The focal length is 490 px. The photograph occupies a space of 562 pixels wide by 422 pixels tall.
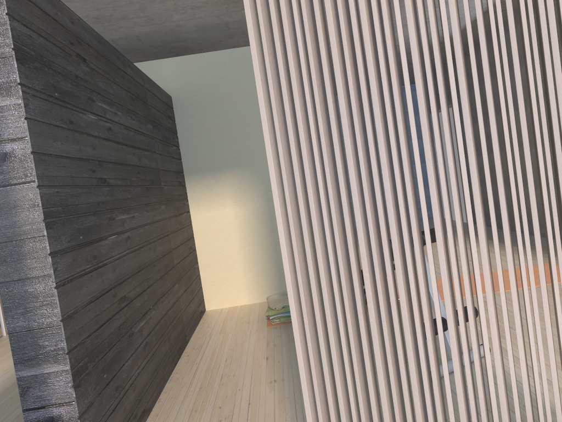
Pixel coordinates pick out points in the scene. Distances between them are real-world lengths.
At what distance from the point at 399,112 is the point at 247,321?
3273 mm

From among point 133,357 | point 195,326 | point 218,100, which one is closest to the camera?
point 133,357

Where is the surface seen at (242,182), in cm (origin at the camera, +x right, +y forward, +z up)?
(-38, 482, 28)

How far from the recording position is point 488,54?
51.8 inches

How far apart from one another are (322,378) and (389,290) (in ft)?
1.02

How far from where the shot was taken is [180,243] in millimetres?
4154

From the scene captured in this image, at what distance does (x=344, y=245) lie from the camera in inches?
52.3

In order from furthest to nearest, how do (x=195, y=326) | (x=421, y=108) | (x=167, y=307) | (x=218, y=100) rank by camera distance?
(x=218, y=100)
(x=195, y=326)
(x=167, y=307)
(x=421, y=108)

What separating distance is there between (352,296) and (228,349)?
2426 millimetres

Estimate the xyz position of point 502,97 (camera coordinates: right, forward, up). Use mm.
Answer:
(585, 1285, 299)

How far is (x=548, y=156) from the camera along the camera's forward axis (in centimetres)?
130

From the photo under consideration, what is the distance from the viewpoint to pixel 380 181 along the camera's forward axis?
4.34ft

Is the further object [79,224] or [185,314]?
[185,314]

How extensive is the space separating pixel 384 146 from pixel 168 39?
4240 mm

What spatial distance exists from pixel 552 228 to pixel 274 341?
159 inches

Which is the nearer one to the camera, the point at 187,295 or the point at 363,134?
the point at 363,134

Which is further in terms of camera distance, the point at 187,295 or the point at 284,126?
the point at 187,295

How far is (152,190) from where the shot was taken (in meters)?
3.47

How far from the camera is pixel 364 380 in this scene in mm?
1352

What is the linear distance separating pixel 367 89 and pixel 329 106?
0.40ft

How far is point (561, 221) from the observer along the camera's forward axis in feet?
4.44

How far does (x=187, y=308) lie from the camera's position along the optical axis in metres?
4.03

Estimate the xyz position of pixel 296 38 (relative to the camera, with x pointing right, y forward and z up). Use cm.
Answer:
(4, 131, 46)
